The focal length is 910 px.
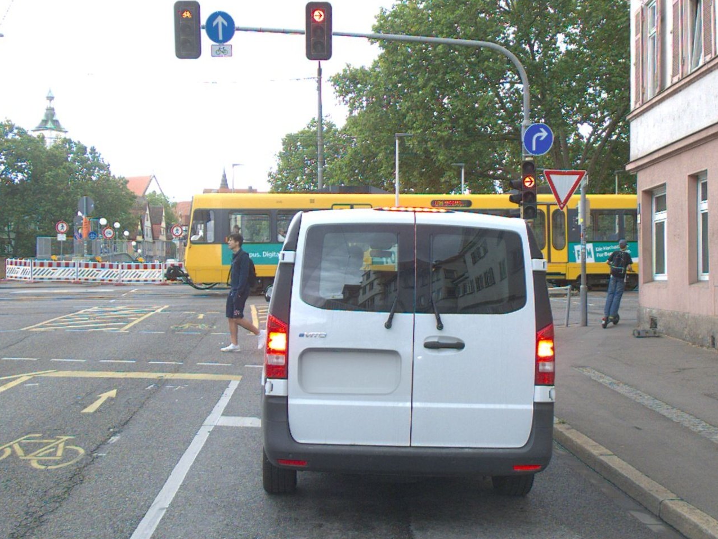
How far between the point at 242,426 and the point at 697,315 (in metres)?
9.97

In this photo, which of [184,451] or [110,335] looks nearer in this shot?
[184,451]

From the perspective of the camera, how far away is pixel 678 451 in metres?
7.36

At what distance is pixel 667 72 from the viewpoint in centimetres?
1732

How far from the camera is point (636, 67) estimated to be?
64.0 ft

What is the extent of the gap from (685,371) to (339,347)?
847 cm

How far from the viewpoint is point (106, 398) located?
999 cm

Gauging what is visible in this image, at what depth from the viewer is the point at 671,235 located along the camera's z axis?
56.5ft

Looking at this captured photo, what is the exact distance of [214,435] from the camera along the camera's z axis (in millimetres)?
8261

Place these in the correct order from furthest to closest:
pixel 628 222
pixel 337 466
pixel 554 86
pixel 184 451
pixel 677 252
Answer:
pixel 554 86 → pixel 628 222 → pixel 677 252 → pixel 184 451 → pixel 337 466

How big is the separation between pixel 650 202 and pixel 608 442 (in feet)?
40.7

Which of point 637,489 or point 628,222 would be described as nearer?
point 637,489

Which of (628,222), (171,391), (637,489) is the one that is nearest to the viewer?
(637,489)

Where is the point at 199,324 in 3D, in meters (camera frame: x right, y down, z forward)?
(-3.52, 1.14, 20.02)

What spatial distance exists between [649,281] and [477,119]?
24.5 meters

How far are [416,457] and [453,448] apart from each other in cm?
26

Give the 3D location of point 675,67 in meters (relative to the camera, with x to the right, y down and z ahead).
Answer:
(5.82, -3.53, 16.70)

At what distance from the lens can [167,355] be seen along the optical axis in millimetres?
14100

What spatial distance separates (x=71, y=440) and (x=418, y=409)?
375 centimetres

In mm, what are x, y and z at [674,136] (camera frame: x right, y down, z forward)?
(5909, -2371, 16983)

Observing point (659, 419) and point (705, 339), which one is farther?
point (705, 339)

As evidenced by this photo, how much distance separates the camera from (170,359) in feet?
44.5

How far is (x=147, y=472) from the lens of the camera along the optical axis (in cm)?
675
